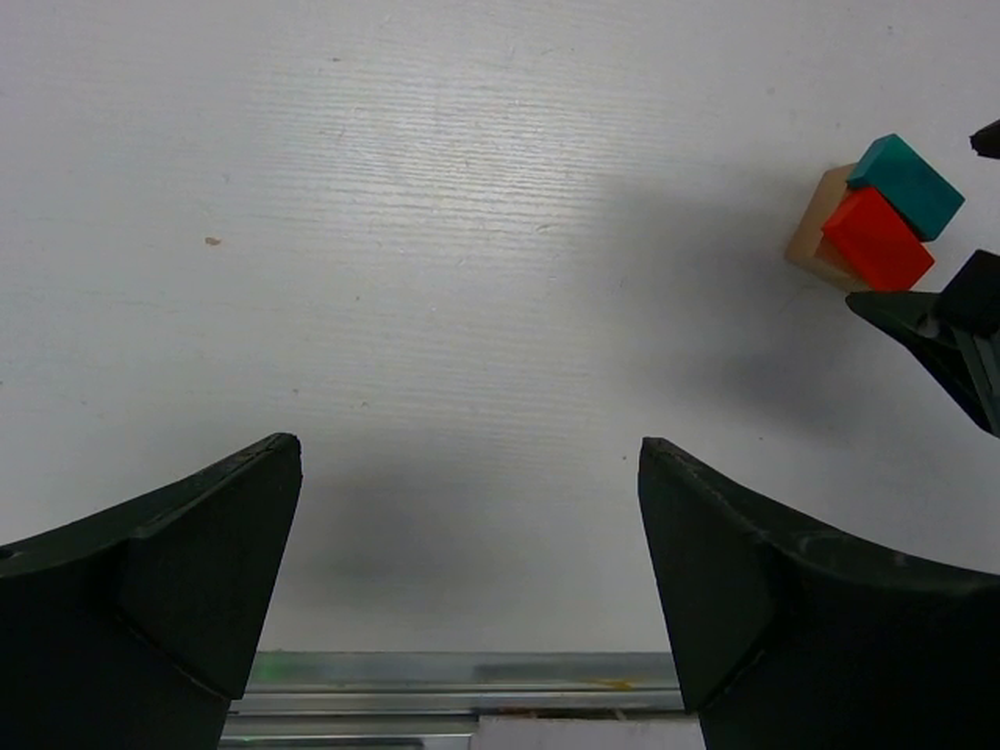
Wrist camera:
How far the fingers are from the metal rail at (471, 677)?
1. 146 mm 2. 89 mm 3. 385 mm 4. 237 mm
4.

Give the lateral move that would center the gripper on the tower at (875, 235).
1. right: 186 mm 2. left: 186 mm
1.

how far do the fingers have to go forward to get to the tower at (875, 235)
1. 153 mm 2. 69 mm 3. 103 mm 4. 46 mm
1.

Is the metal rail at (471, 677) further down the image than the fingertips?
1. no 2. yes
2.

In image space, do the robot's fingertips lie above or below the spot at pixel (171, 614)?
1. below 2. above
2.

